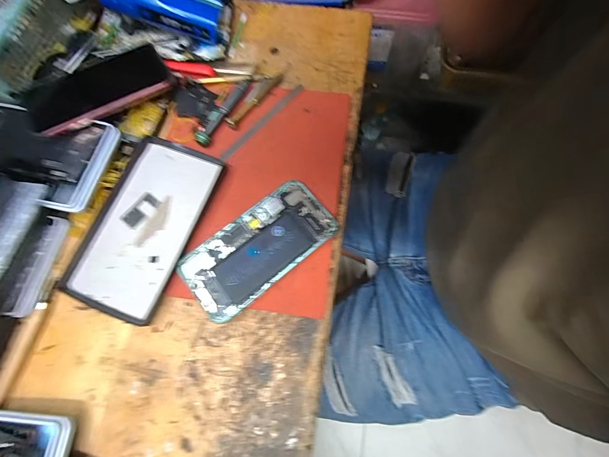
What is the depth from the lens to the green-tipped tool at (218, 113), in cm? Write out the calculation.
Edge pixels: (246, 80), (199, 145)
Actual size parallel to the image plane ≈ 9.0 cm
Size in pixels = sqrt((246 - 199)^2 + (145 - 80)^2) = 80 px
Focal length ≈ 300 px
Depth = focal length * actual size / size in pixels = 300 * 9.0 / 80 = 33.8 cm
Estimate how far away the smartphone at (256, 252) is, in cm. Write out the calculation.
Edge pixels: (195, 297), (322, 204)
Actual size parallel to the image plane ≈ 15.6 cm
Size in pixels = sqrt((322 - 195)^2 + (297 - 204)^2) = 157 px
Depth = focal length * actual size / size in pixels = 300 * 15.6 / 157 = 29.8 cm
